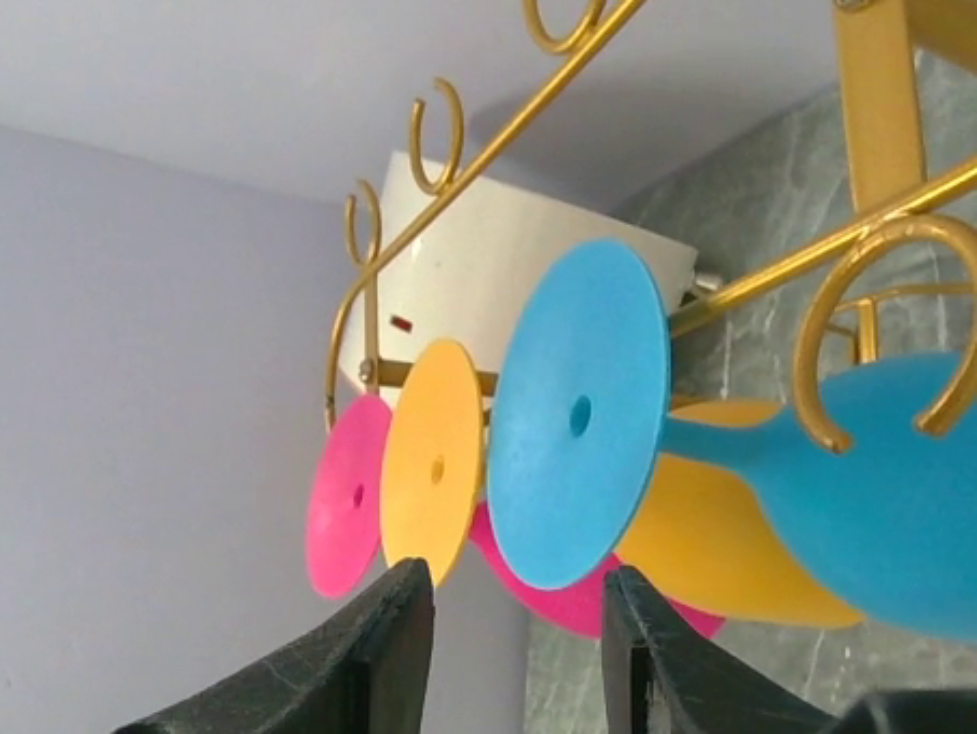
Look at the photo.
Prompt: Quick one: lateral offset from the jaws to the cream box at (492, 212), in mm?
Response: Left 34 millimeters

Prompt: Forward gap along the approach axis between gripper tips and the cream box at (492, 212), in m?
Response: 0.390 meters

